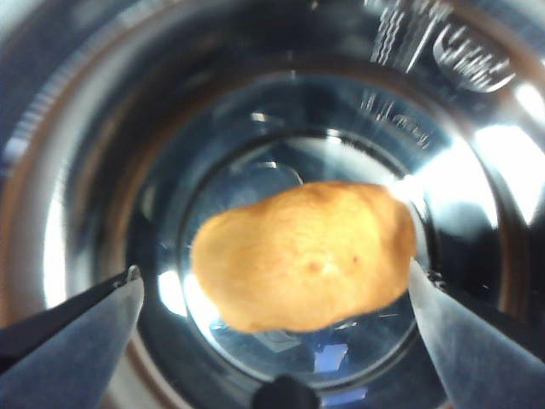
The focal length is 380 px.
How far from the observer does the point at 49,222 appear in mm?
156

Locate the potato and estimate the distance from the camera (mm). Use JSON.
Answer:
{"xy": [305, 255], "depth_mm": 142}

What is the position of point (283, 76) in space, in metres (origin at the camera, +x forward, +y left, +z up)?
(0.189, -0.005, 0.063)

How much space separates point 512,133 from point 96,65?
16.3cm

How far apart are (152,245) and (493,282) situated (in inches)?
6.50

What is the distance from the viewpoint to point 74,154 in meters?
0.158

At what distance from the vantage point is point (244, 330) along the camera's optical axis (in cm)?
14.7

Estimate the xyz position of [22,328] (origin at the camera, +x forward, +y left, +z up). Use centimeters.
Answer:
(8.8, 5.6, -2.8)

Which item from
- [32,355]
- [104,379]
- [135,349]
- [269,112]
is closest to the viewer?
[32,355]

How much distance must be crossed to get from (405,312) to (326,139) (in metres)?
0.101

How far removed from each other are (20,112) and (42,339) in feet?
0.297

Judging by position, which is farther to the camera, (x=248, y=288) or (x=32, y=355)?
(x=248, y=288)

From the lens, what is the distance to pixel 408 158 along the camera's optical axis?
0.207m

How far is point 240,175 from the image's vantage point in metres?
0.222

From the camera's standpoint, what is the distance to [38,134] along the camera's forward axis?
14.5 centimetres

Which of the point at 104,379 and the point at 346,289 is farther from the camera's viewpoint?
the point at 346,289

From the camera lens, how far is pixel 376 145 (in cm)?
21.3

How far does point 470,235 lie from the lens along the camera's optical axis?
186 mm
